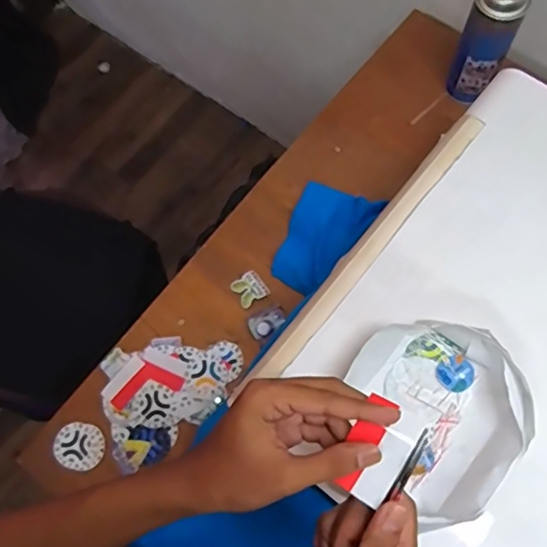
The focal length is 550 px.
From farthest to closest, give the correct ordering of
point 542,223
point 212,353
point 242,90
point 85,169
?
point 242,90 > point 85,169 > point 212,353 > point 542,223

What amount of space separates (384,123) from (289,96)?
1154mm

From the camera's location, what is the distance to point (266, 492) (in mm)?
348

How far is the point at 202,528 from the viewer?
2.169ft

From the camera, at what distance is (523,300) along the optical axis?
0.560m

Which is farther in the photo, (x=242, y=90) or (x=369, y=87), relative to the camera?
(x=242, y=90)

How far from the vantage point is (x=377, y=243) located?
1.949 feet

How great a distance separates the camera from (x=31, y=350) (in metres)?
1.120

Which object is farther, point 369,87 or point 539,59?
point 369,87

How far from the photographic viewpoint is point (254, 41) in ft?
5.979

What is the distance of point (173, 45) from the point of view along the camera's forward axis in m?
1.889

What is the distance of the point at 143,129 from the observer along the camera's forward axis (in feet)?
5.754

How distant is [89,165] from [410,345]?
1445 mm

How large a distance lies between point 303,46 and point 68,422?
1.515 metres

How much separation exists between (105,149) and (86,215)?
0.708 m

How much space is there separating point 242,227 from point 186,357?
0.646ft

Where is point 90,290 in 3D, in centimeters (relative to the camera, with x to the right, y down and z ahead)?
(-37.9, 3.6, 112.7)

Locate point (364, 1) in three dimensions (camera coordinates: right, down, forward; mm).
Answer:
(281, -837, 1768)

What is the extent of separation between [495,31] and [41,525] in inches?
29.89

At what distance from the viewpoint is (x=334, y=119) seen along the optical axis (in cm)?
83.4

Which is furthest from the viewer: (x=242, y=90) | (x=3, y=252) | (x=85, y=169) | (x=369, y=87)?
(x=242, y=90)

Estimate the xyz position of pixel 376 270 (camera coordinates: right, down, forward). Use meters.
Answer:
(0.109, -0.003, 0.583)

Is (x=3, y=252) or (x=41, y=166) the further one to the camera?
(x=41, y=166)
